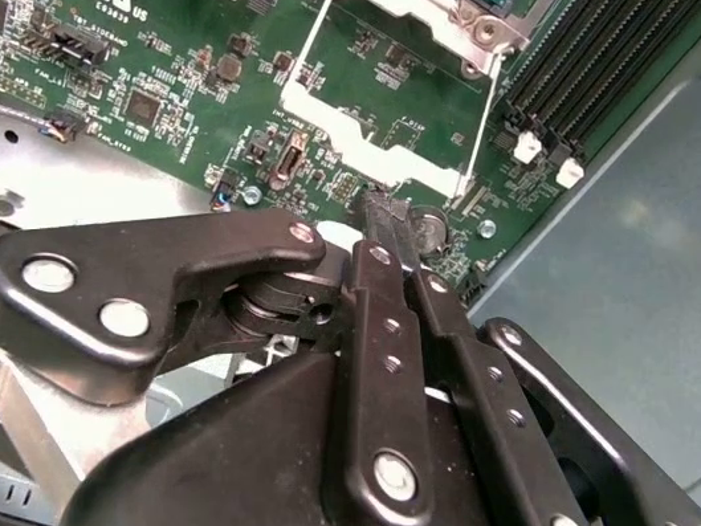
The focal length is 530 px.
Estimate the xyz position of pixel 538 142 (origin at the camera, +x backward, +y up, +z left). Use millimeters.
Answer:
(-189, 43, -67)

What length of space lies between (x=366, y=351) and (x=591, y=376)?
0.372 ft

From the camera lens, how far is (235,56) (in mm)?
187

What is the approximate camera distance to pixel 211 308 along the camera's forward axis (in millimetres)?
101

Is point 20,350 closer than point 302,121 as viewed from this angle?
Yes

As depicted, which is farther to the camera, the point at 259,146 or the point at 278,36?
the point at 259,146

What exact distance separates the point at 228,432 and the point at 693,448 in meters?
0.12

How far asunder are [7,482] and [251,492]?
18.9 cm

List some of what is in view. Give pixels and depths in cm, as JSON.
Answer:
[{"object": "green board", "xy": [179, 51], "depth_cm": 18.6}, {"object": "cover", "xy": [361, 154], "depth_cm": 20.8}]

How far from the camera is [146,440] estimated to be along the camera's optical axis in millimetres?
61

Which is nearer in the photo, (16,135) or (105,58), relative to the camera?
(105,58)

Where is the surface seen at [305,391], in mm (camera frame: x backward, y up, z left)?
(-80, -20, 7)

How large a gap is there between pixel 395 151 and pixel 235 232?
118 mm

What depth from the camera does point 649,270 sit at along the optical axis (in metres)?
0.17

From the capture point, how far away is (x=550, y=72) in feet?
0.62

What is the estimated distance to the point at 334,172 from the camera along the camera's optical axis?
21.4 cm

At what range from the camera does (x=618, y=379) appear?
0.16 meters

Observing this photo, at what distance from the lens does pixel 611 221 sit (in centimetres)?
19.0
